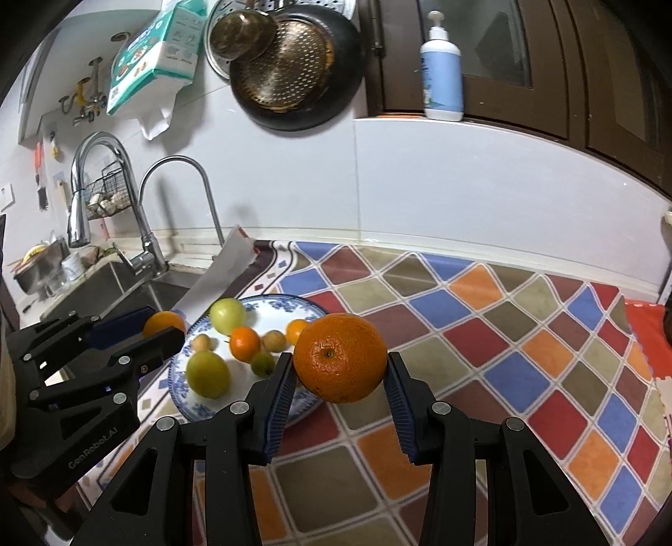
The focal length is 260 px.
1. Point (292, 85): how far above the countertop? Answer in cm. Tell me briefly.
It's 31.0 cm up.
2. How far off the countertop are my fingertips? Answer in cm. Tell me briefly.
The drop is 12.6 cm.
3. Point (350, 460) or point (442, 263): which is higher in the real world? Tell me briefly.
It's point (442, 263).
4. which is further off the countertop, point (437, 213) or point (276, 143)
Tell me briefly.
It's point (276, 143).
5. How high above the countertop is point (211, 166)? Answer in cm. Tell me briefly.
It's 19.9 cm up.
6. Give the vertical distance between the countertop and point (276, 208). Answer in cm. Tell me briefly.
Its height is 9.8 cm.
